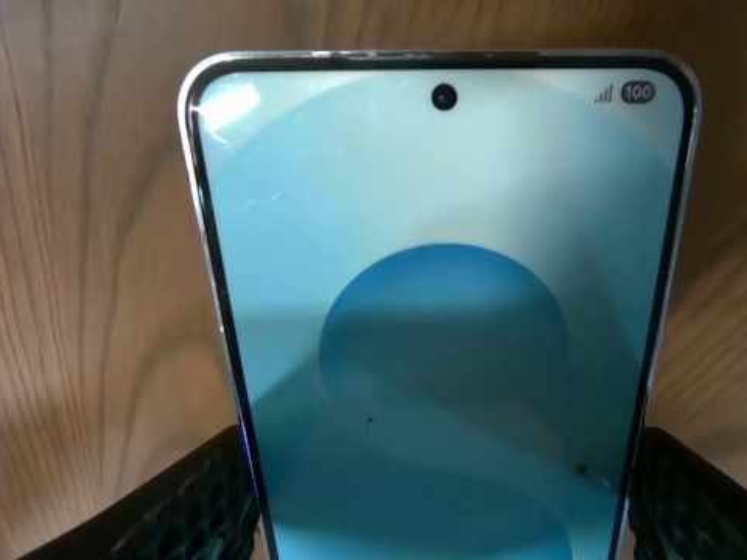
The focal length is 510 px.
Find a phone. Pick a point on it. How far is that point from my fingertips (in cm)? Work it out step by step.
Where the fingertips would meet: pixel (433, 460), depth: about 9.5 cm
Phone: pixel (439, 192), depth: about 7.3 cm
Ahead = object depth - fingertip depth = 7.3 - 9.5 = -2.2 cm
Right of the fingertips: about 0.1 cm
Down from the fingertips: about -4.7 cm
Total distance = sqrt(ahead^2 + right^2 + down^2) = sqrt((-2.2)^2 + 0.1^2 + (-4.7)^2) = 5.2 cm
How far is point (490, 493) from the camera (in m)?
0.095
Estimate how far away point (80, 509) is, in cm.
34.9
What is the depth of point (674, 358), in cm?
27.7
